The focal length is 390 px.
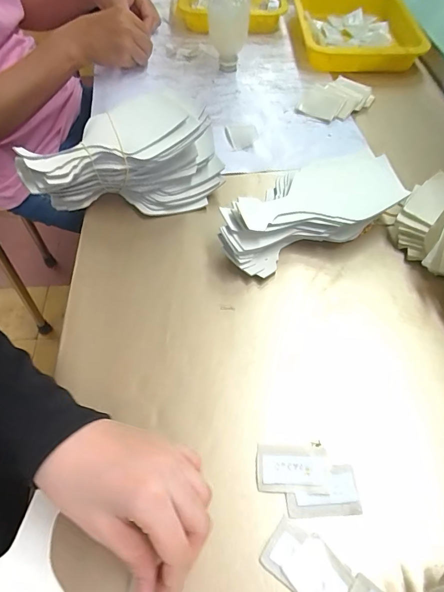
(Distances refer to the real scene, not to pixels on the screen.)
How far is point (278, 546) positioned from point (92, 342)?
0.227 m

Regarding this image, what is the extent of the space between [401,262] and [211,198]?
228mm

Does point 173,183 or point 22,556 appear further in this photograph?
point 173,183

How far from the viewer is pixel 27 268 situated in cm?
120.0

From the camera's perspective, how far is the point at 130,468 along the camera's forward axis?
23.0 centimetres

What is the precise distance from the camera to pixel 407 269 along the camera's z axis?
406 mm

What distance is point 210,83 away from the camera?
0.595 m

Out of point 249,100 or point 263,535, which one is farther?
point 249,100

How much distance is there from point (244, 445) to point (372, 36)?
678 millimetres

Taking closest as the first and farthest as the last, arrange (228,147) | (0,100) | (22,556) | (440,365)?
(22,556), (440,365), (228,147), (0,100)

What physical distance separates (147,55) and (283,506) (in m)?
0.631

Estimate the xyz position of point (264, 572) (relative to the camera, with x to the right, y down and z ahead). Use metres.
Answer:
(0.029, 0.190, 0.266)

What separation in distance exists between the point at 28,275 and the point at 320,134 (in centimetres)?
102.3

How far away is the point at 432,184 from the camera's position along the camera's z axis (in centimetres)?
41.6

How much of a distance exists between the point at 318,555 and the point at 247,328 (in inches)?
7.31

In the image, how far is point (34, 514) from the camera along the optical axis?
0.273 metres

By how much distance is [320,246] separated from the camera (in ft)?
1.385

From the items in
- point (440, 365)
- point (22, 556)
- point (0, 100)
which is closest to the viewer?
point (22, 556)

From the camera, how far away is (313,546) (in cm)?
27.1

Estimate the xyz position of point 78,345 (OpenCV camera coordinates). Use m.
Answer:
(-0.133, 0.046, 0.359)

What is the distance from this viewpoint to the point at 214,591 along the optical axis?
26.0 centimetres

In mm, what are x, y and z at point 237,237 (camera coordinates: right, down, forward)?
(15, -59, 391)

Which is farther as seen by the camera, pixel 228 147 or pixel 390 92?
pixel 390 92
